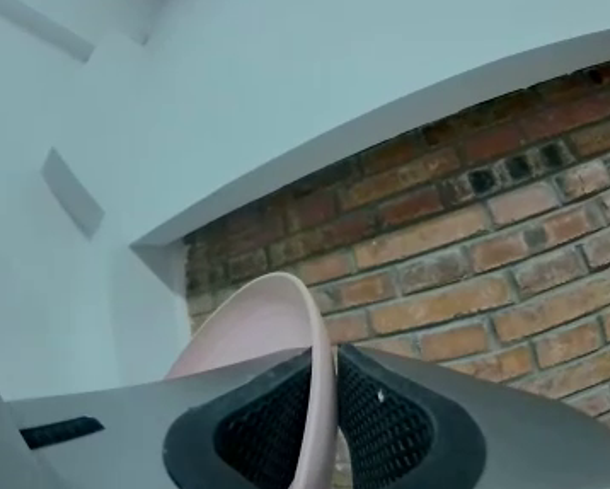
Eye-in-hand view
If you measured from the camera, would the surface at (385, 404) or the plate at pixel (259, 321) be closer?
The surface at (385, 404).
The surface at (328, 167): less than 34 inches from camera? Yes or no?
Yes.
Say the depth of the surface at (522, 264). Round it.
12 inches.
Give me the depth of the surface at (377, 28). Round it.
12 inches.
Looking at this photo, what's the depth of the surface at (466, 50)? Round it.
10 inches.
